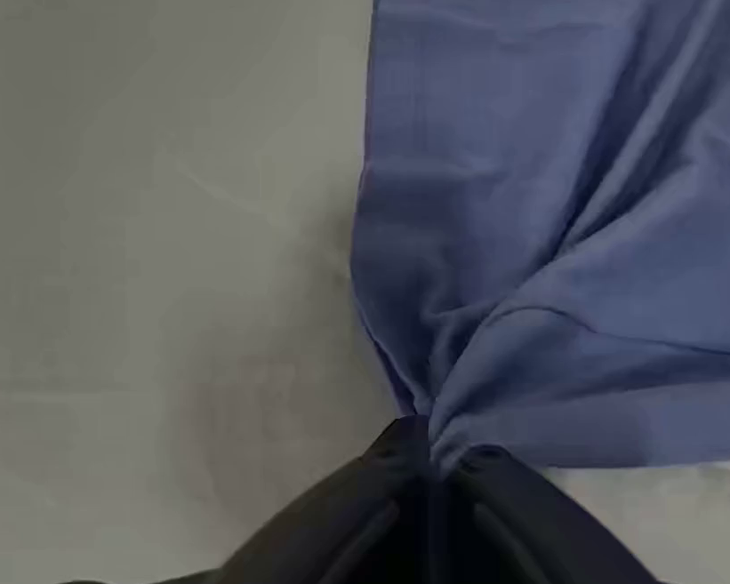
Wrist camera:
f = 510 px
Depth reading at the shirt at pixel (650, 130)?

around 7.1in

what depth is the spot at (305, 71) at

around 7.9in

Could you figure out which of the spot at (621, 122) and the spot at (59, 66) is farther away?

the spot at (59, 66)

Camera distance of the spot at (393, 61)?

around 7.8in

I'd like the distance from the camera to the spot at (360, 22).

around 8.2in

What distance separates the spot at (128, 114) from the camera?

around 8.0in

If you stretched a string from the shirt at pixel (650, 130) straight to the spot at (59, 66), how long would it be?

around 11.4in

Estimate depth: the spot at (538, 27).

around 8.0in

